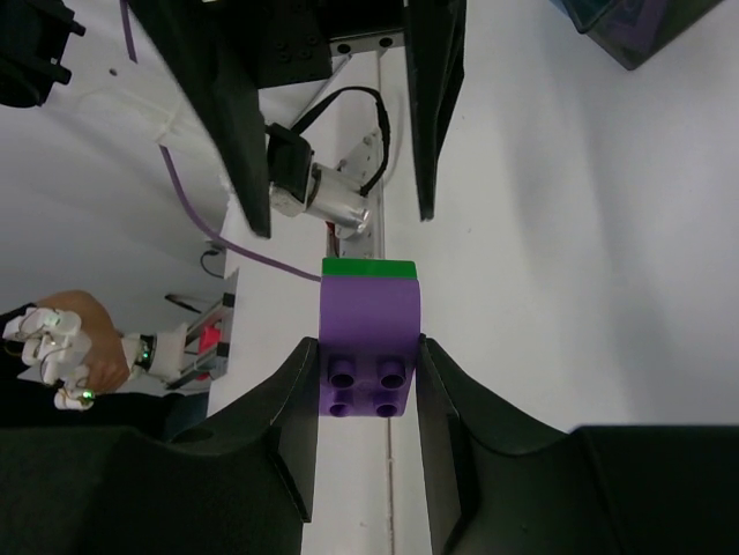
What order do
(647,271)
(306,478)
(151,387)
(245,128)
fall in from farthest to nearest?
1. (151,387)
2. (647,271)
3. (245,128)
4. (306,478)

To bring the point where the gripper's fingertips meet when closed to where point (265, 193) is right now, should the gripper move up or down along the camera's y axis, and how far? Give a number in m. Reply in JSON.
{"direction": "up", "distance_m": 0.062}

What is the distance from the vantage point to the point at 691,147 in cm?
29.2

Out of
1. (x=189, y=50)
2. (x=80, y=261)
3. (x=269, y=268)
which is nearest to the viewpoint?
(x=189, y=50)

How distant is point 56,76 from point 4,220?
1269mm

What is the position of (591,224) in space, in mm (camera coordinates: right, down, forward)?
(160, -44, 337)

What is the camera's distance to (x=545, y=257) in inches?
14.33

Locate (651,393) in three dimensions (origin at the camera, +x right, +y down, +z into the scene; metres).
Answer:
(0.169, 0.068, 0.278)

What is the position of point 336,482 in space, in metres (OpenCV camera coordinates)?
(-0.047, 0.227, 0.517)

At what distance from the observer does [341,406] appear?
6.18 inches

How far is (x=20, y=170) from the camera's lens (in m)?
1.140

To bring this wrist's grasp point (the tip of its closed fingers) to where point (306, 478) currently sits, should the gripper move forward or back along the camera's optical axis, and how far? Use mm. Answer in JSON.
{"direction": "back", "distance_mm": 40}

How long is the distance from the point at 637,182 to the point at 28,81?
46.8 cm

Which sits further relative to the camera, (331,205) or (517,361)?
(331,205)

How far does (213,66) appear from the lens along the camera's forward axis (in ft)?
0.550

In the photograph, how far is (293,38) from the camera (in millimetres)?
194

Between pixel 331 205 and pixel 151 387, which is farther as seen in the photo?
pixel 151 387

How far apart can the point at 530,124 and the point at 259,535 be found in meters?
0.419

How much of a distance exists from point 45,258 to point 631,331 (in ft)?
5.848

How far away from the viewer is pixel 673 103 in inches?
12.12

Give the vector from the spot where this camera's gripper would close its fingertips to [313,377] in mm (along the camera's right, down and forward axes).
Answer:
(-14, 3, -29)

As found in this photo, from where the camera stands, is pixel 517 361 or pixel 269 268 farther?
pixel 269 268

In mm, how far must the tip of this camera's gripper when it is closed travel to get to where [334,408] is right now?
26

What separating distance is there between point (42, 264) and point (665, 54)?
1838mm

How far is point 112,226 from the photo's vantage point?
1381 mm

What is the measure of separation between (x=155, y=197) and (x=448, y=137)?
103.6 centimetres

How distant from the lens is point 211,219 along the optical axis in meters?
1.350
